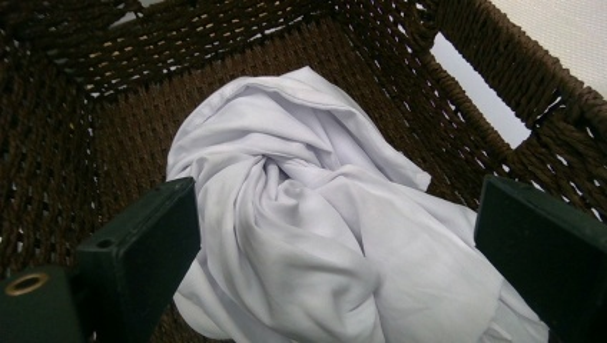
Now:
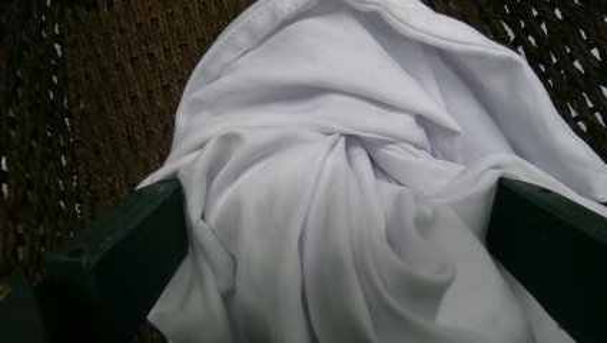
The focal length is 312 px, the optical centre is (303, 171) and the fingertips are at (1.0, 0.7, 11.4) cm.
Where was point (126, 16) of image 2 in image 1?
[137, 105]
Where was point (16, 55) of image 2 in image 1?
[66, 138]
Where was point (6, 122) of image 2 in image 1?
[61, 179]
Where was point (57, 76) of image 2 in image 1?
[90, 149]
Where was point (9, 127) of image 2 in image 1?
[62, 182]
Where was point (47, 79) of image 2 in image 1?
[84, 151]
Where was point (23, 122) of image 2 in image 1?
[71, 179]
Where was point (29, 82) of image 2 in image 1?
[74, 154]
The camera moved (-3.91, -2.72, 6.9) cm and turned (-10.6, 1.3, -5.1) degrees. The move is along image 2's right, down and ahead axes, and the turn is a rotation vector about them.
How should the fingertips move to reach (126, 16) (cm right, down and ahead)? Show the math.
Same point in image 1: (137, 105)
Lens distortion: small
Corrected for the turn = (137, 105) rotated by (10.6, -1.3, 5.1) degrees = (126, 24)
Parallax in y = 24 - 16 = 8 px, too small to triangulate
Depth by eye: about 20.1 cm
Right of the camera: about -11.6 cm
Down from the camera: about -10.2 cm
Offset = (right, down, depth) - fingertips = (-11.6, -10.2, 20.1) - (1.0, 0.7, 11.4) = (-12.6, -10.9, 8.7) cm
If I closed now, would that point be between the fingertips? no
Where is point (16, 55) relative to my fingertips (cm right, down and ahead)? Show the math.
Same point in image 1: (66, 138)
Lens distortion: small
Corrected for the turn = (66, 138) rotated by (10.6, -1.3, 5.1) degrees = (50, 54)
Parallax in x = 50 - 16 = 34 px
Pixels from centre = 50 - 303 = -253 px
Depth = (focal length * move right - pixels from centre * move ahead) / parallax = (312 * (-3.91) - (-253) * 6.9) / 34 = (-1219.92 - (-1745.7)) / 34 = 525.78 / 34 = 15.5 cm
Right of the camera: about -14.4 cm
Down from the camera: about -5.9 cm
Offset = (right, down, depth) - fingertips = (-14.4, -5.9, 15.5) - (1.0, 0.7, 11.4) = (-15.4, -6.6, 4.1) cm
If I closed now, would that point be between the fingertips? no
